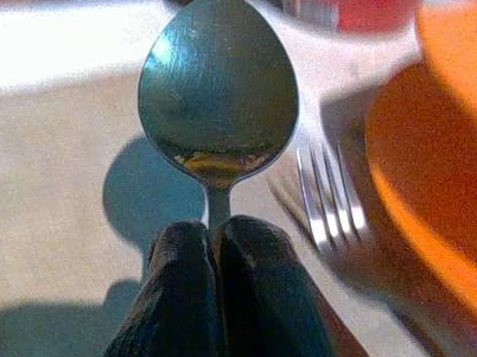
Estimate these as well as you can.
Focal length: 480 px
How wide should I open the fingers to get around the spoon at x=216, y=90, in mm?
45 mm.

For this image, determine the depth of the spoon at x=216, y=90. I need it in mm.
133 mm.

